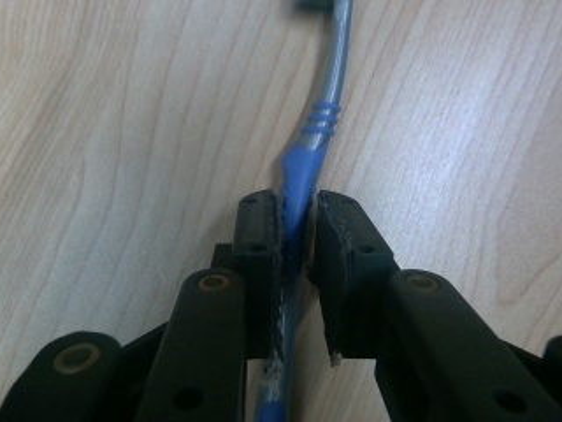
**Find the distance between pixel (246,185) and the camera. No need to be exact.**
The camera is 0.11m from pixel (246,185).

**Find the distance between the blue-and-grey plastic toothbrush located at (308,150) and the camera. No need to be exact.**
The camera is 0.10m from the blue-and-grey plastic toothbrush located at (308,150).

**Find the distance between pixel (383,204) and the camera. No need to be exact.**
The camera is 0.11m from pixel (383,204).

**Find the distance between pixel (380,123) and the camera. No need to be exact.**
The camera is 0.11m from pixel (380,123).

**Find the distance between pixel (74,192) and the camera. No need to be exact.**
The camera is 0.11m from pixel (74,192).

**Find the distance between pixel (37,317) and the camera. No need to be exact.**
The camera is 0.11m from pixel (37,317).

